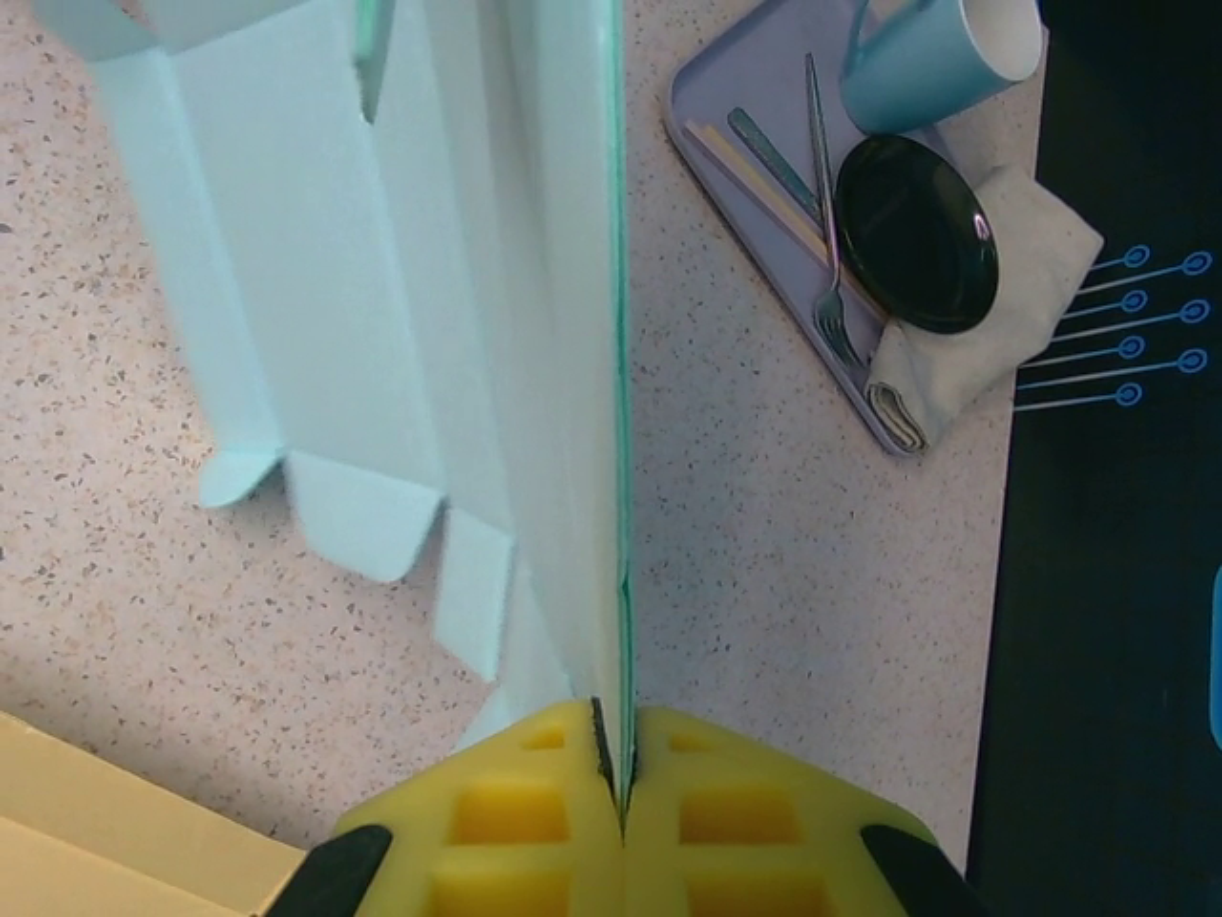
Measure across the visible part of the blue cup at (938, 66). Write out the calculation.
True size: about 11.9 cm
Edge pixels: (844, 66), (1037, 66)
Size in the image = 1037 - 844 = 193 px
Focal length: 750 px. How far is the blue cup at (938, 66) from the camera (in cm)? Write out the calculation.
Depth = focal length * true size / size in the image = 750 * 11.9 / 193 = 46.2 cm
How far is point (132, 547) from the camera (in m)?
0.298
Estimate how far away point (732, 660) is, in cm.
44.7
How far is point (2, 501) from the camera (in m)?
0.278
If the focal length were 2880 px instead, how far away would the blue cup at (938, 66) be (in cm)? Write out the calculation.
Depth = focal length * true size / size in the image = 2880 * 11.9 / 193 = 177.6 cm
